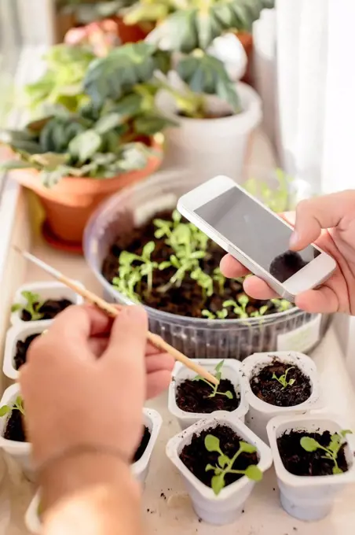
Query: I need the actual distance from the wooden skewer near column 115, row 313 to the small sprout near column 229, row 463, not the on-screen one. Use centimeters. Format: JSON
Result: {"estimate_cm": 14.7}
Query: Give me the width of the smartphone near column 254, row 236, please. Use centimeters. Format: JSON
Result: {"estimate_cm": 4.8}
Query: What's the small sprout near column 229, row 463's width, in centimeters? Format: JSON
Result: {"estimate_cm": 4.8}
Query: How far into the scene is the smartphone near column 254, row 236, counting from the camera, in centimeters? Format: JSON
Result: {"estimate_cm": 77.0}
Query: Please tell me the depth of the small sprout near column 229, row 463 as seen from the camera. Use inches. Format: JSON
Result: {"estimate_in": 27.8}
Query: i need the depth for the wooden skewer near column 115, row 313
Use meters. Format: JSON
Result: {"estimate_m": 0.665}
